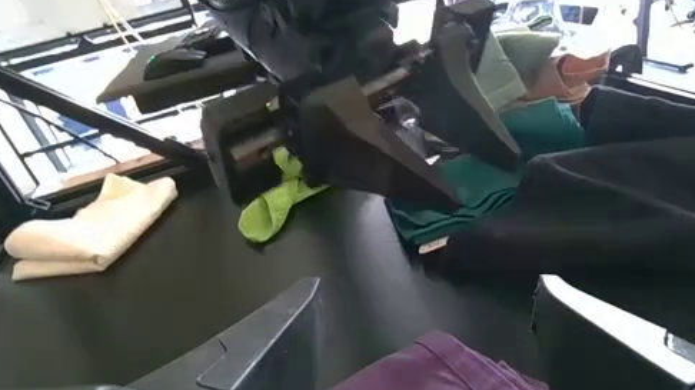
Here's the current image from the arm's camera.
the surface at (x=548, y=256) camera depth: 0.282 meters
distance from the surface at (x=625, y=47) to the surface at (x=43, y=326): 0.687 meters
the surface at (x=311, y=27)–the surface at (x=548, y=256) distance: 0.194 meters
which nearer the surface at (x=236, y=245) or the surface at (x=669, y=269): the surface at (x=669, y=269)
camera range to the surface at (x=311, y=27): 0.232 meters
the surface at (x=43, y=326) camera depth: 0.400 meters
